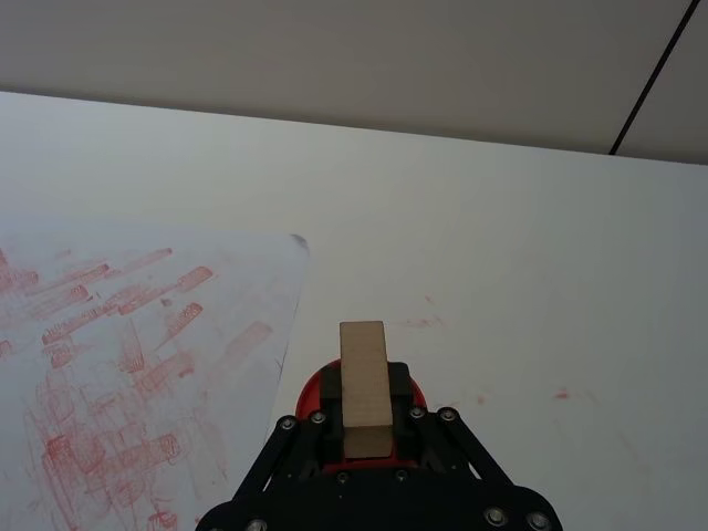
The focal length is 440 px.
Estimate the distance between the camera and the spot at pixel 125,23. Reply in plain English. The depth is 0.329 m.
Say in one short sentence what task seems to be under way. A gripper is holding a small block near a marked sheet of paper, perhaps to stamp or rub marks onto it.
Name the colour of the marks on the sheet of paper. Faded red
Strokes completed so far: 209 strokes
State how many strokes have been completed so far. 209 strokes
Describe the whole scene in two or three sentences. A black and red gripper holds a light brown rectangular block above a white surface. To the left lies a sheet of white paper covered in smudged streaks, and a few faint smudges are on the surface itself. Behind the surface is a plain greyish area with a dark line at the upper right.
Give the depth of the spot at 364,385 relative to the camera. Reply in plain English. Approximately 0.154 m.
